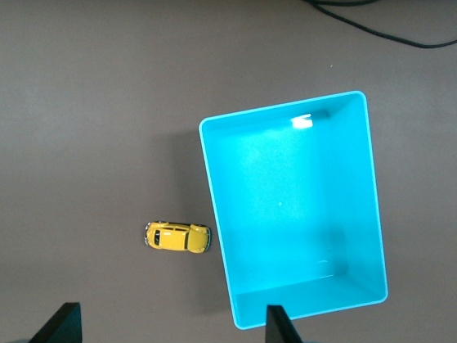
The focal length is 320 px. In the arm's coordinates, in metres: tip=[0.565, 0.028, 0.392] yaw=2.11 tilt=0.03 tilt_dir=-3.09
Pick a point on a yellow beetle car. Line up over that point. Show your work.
Yellow beetle car: at (167, 236)
Spot straight below the gripper: (185, 211)
Offset right in the image ≈ -0.032 m
Offset up in the image ≈ -0.037 m
Image right, in the arm's axes = (cos(yaw), sin(yaw)) = (cos(2.11), sin(2.11)) = (-0.513, 0.858)
Image up, in the arm's axes = (-sin(yaw), cos(yaw)) = (-0.858, -0.513)
Move = offset right × image right + offset up × image up = -0.032 × (-0.513, 0.858) + (-0.037) × (-0.858, -0.513) = (0.048, -0.008) m
Goal = tip + move = (0.565, 0.028) + (0.048, -0.008) = (0.613, 0.020) m
Length of the move = √(0.048² + (-0.008)²) = 0.049 m
Lined up already (within 0.02 m)? 0.049 ≥ 0.02, so no
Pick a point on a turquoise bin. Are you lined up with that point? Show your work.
Turquoise bin: at (290, 173)
Spot straight below the gripper: (185, 211)
Offset right in the image ≈ 0.184 m
Offset up in the image ≈ 0.064 m
Image right, in the arm's axes = (cos(yaw), sin(yaw)) = (cos(2.11), sin(2.11)) = (-0.513, 0.858)
Image up, in the arm's axes = (-sin(yaw), cos(yaw)) = (-0.858, -0.513)
Move = offset right × image right + offset up × image up = 0.184 × (-0.513, 0.858) + 0.064 × (-0.858, -0.513) = (-0.149, 0.125) m
Goal = tip + move = (0.565, 0.028) + (-0.149, 0.125) = (0.416, 0.153) m
Length of the move = √((-0.149)² + 0.125²) = 0.194 m
Lined up (within 0.02 m)? 0.194 ≥ 0.02, so no
